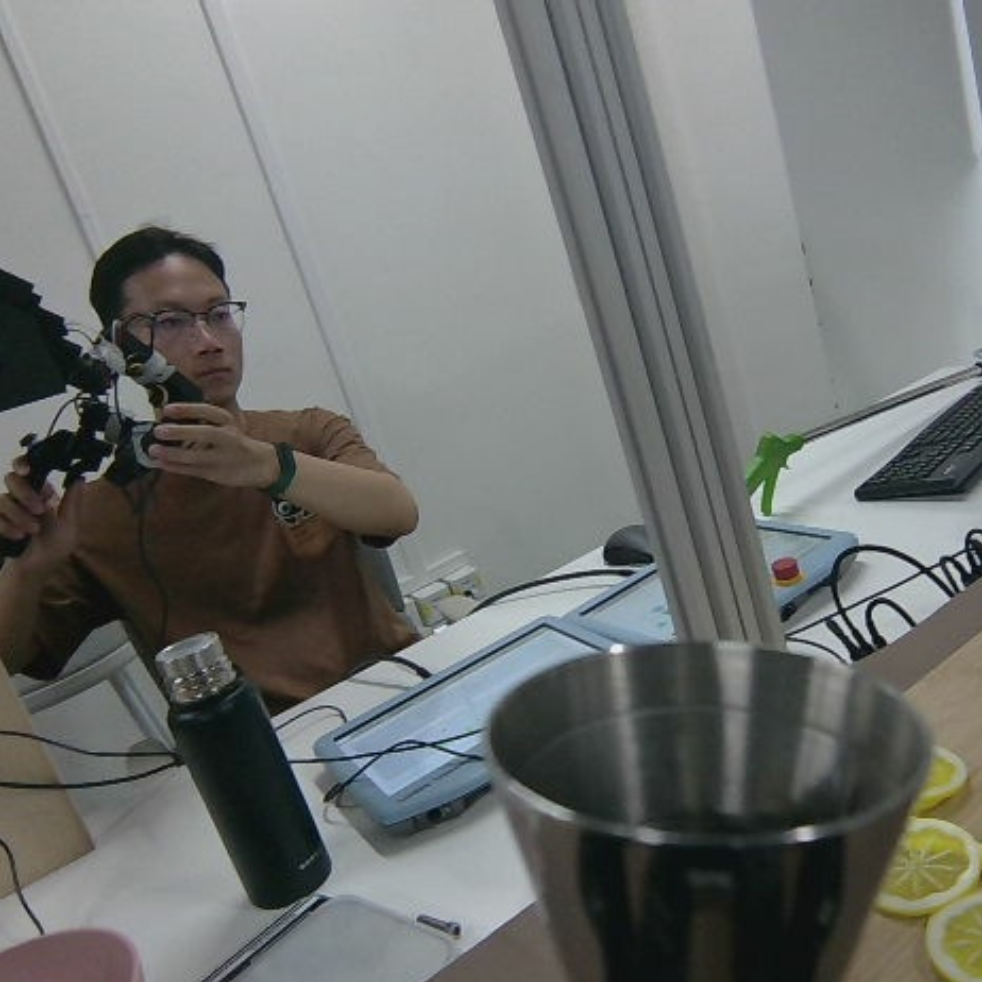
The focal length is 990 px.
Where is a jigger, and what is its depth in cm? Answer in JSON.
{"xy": [706, 840], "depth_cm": 12.0}
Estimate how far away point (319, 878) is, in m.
0.815
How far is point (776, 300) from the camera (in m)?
2.544
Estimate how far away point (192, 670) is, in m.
0.756
